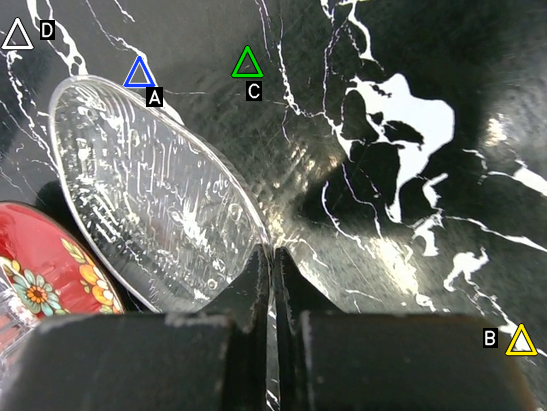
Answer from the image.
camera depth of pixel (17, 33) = 18.5 centimeters
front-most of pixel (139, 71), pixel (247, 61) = pixel (247, 61)
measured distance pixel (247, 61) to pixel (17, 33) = 14.8 centimeters
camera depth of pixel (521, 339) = 13.6 centimeters
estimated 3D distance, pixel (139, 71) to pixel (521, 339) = 20.7 centimeters
